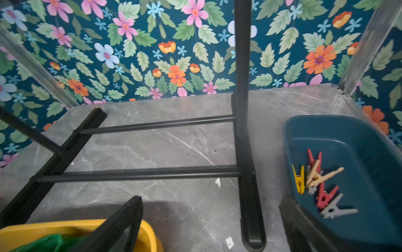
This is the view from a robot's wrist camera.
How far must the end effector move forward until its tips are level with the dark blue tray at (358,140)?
Around 18.8 centimeters.

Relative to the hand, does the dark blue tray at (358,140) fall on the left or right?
Right.

